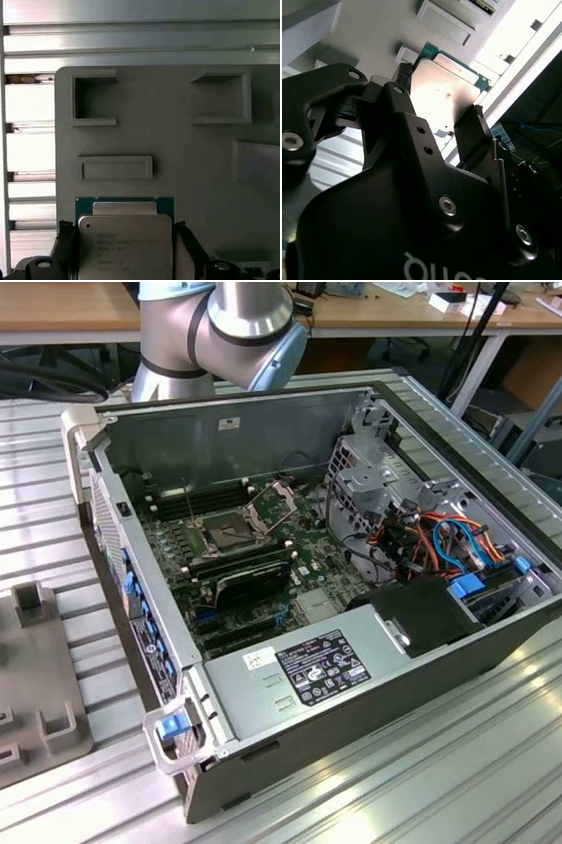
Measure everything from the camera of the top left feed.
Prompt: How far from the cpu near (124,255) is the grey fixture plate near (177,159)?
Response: About 13.5cm

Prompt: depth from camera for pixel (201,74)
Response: About 24.5cm

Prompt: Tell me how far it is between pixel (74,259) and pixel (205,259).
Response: About 5.4cm

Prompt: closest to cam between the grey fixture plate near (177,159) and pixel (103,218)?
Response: Pixel (103,218)

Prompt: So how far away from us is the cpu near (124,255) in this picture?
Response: About 15.3cm

